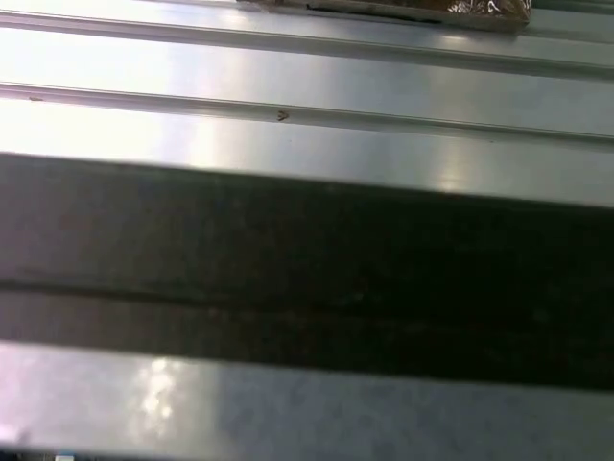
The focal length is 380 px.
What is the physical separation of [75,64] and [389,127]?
0.17 metres

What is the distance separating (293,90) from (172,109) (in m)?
0.07

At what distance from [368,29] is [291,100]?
0.193 ft

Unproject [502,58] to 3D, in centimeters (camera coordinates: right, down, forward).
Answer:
(11.0, -9.8, 21.0)

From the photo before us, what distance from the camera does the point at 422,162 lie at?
0.675ft

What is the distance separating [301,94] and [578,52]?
0.517 feet

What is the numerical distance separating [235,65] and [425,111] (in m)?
0.11

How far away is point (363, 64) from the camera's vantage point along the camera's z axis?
0.21 metres

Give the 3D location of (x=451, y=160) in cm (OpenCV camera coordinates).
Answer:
(8.0, -4.0, 20.6)

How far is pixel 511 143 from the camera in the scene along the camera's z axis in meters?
0.21

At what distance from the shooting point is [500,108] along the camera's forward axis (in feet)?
0.69

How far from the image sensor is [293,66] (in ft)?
0.69

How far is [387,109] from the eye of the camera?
209 millimetres

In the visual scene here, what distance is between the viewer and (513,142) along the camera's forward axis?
209 millimetres

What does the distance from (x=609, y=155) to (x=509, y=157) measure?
56 millimetres

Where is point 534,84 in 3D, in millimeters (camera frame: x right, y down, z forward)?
(129, -85, 211)

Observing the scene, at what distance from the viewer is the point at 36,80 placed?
0.20m

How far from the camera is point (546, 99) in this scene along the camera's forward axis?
0.21 meters
